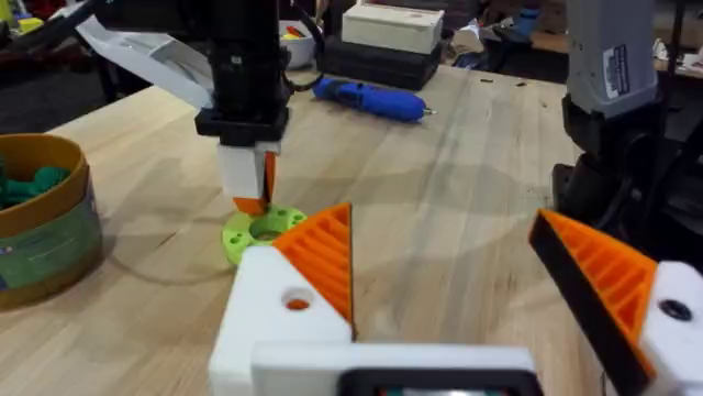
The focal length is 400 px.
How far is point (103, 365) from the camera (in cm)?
29.9
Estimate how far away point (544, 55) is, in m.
1.646
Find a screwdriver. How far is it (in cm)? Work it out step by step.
Pixel: (368, 99)
Endpoints: (368, 112), (375, 86)
Size in pixels = √((375 - 368)² + (112 - 86)²) = 27 px
True size ≈ 4.5 cm
Distance from the camera = focal length · true size / size in pixels = 400 · 4.5 / 27 = 66.7 cm
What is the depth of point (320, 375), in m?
0.101
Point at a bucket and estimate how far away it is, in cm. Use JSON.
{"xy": [45, 220], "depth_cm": 30.9}
